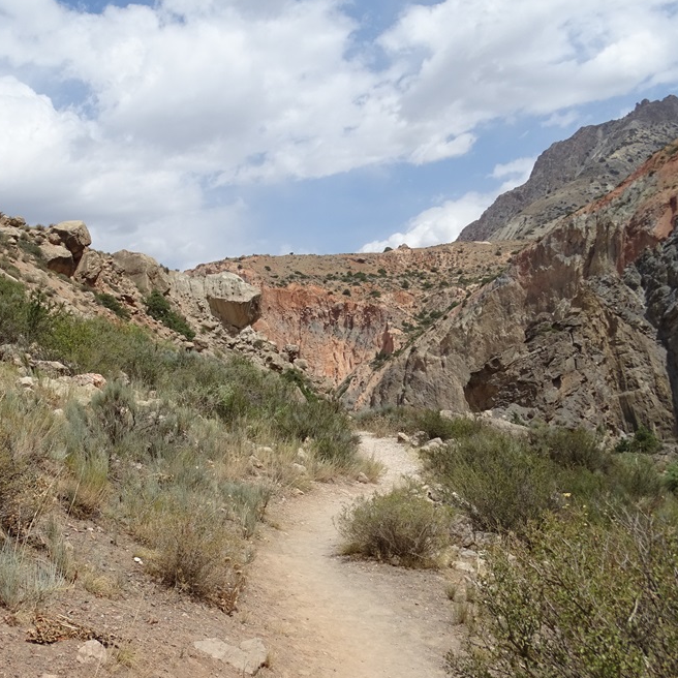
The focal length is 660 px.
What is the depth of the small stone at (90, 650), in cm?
342.4
